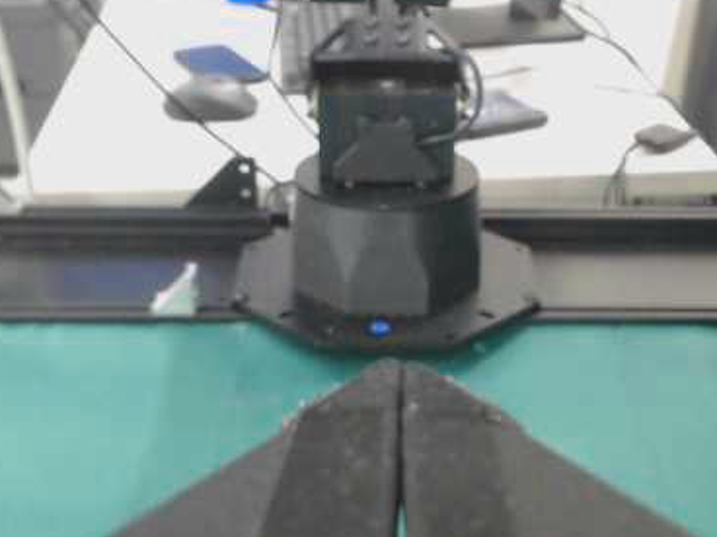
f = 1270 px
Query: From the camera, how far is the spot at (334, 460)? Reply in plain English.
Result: I'd estimate 0.116 meters.
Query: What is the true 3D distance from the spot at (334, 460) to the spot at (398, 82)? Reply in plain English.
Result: ~0.656 meters
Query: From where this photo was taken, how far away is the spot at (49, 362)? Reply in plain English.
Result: The spot at (49, 362) sits about 0.781 meters away.
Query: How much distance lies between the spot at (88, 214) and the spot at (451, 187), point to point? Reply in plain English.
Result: Roughly 0.304 meters.
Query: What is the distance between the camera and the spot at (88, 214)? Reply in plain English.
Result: Approximately 0.950 meters.
